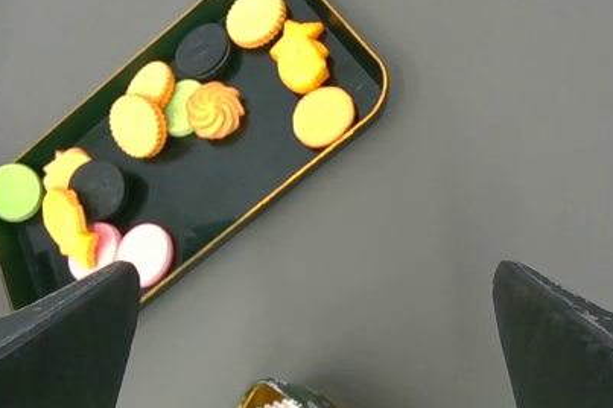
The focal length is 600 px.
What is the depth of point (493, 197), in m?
0.34
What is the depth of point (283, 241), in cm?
38.7
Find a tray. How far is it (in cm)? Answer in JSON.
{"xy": [203, 189], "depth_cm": 42.3}
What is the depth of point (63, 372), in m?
0.11
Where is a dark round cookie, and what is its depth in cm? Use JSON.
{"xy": [98, 181], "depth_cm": 43.5}
